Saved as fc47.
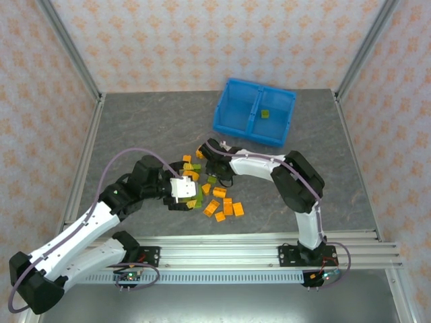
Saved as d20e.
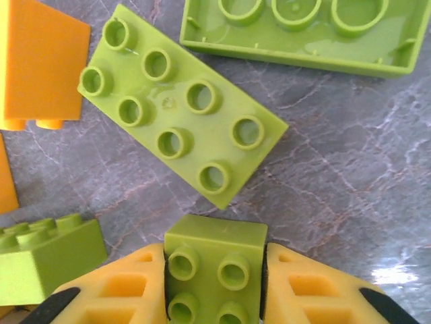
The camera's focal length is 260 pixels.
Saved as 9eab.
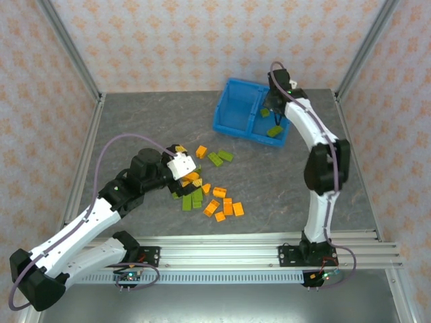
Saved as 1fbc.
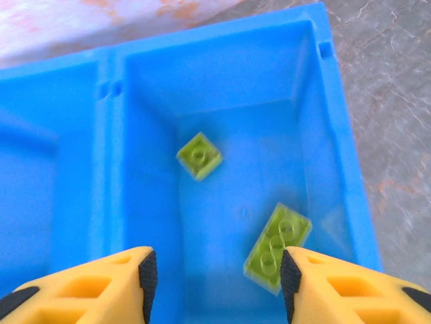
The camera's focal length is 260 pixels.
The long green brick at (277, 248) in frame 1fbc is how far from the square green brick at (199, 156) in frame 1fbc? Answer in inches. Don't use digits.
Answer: Four inches.
